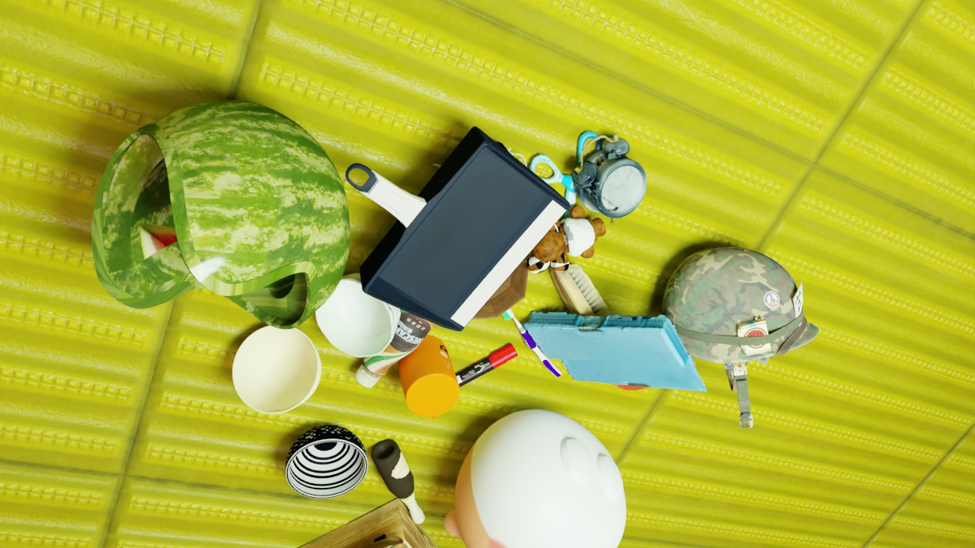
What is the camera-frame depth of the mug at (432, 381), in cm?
102.5
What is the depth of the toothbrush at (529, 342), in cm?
108.4
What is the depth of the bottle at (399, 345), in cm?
99.3
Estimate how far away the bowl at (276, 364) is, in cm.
96.1
